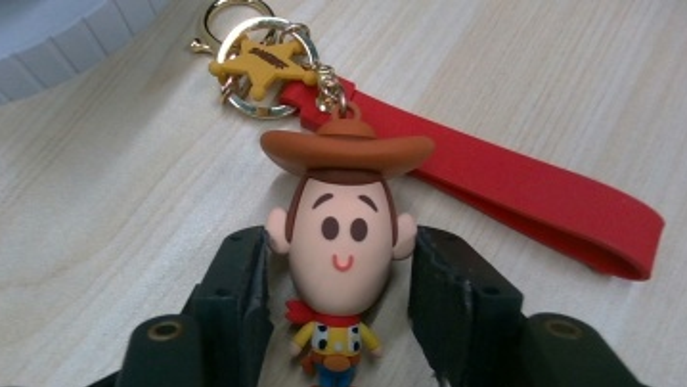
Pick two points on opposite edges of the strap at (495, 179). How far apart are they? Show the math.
Actual span ≈ 1.8 cm
Opposite edges: (480, 210), (510, 150)
Apparent span = sqrt((510 - 480)^2 + (210 - 150)^2) = 67 px
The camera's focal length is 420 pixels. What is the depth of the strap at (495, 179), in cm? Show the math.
Depth = focal length * actual span / apparent span = 420 * 1.8 / 67 = 11.3 cm
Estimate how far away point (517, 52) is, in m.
0.130
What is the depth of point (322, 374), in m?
0.084
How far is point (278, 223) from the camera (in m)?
0.088
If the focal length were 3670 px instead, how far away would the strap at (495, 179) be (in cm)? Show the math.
Depth = focal length * actual span / apparent span = 3670 * 1.8 / 67 = 98.6 cm
